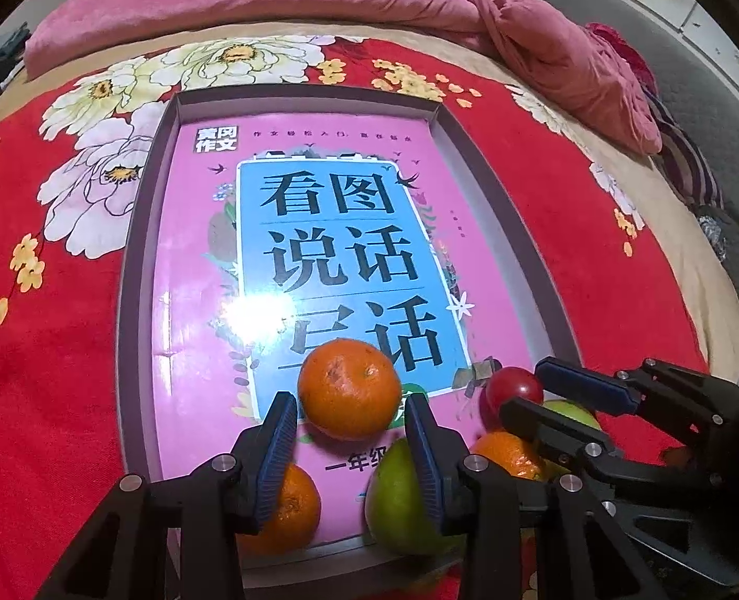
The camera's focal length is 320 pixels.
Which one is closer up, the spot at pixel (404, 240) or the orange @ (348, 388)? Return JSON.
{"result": "orange @ (348, 388)"}

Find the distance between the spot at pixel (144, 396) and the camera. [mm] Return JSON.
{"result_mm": 111}

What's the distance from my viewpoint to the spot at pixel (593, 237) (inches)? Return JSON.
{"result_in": 10.6}

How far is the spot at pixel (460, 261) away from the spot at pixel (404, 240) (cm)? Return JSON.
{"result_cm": 4.0}

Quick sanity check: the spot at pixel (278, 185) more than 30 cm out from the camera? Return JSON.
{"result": false}

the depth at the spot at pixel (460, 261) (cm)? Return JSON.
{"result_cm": 20.4}

